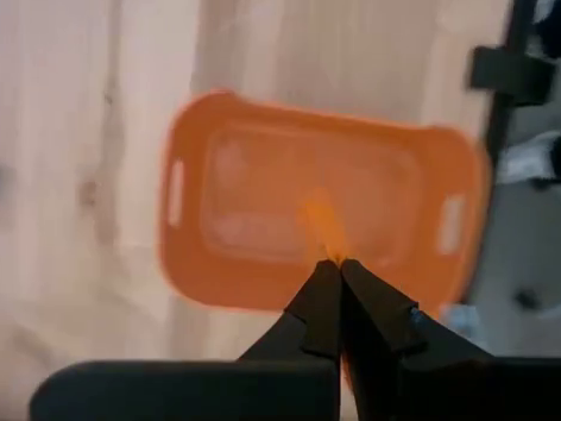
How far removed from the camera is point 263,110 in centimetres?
20.2

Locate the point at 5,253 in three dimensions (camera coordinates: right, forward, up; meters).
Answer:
(-0.164, 0.236, -0.026)

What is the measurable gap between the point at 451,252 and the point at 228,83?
6.22 inches

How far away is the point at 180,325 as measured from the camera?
0.252 metres

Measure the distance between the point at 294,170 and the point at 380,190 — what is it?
2.23 inches

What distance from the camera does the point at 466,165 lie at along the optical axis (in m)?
0.190

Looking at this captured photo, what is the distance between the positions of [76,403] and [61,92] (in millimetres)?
229

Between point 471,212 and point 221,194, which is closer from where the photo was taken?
point 471,212

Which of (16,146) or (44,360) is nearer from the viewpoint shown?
(16,146)

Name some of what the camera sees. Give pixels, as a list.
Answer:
- thin orange band (320, 222)

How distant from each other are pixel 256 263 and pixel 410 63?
155mm

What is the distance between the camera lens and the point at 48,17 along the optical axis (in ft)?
0.706

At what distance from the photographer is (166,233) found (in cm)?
18.6

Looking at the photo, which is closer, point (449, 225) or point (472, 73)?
point (449, 225)

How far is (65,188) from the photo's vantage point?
232mm

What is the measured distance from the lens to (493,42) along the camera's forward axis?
23.4 cm

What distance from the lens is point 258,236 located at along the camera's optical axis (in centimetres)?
24.1

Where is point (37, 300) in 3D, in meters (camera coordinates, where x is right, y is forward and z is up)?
(-0.149, 0.243, -0.055)
